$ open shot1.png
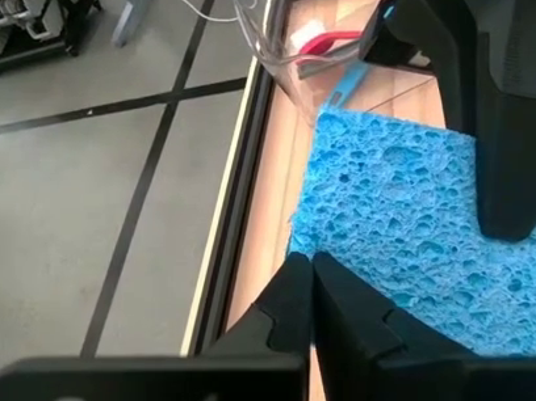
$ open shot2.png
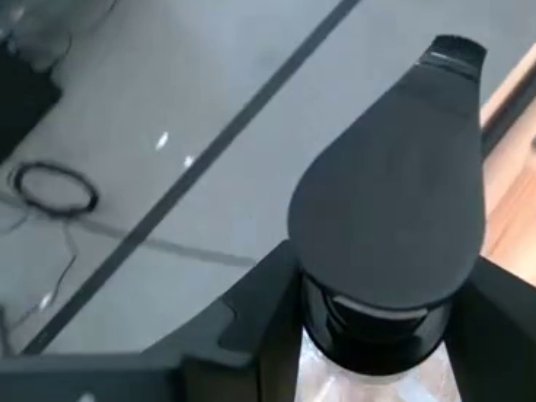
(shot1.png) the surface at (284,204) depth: 39.8 cm
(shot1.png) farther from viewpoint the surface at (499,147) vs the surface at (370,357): the surface at (499,147)
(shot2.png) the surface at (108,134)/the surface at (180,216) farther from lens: the surface at (108,134)
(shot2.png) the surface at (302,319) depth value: 9.4 cm
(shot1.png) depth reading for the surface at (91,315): 157.4 cm
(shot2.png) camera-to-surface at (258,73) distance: 183.6 cm
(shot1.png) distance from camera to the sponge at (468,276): 10.5 cm
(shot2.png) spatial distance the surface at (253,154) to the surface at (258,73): 35.9 cm
